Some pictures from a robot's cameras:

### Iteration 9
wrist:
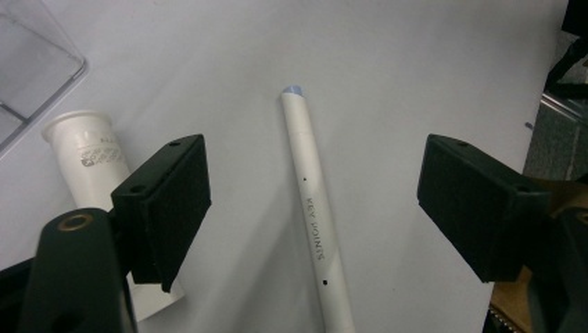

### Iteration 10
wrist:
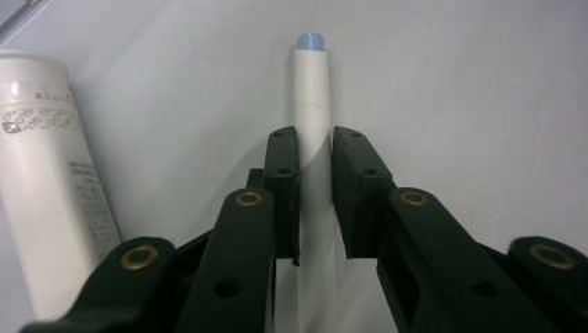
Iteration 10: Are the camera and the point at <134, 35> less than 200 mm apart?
yep
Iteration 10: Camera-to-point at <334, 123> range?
~113 mm
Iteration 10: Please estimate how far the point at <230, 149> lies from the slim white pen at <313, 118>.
~34 mm
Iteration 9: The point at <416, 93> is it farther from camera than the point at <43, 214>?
yep
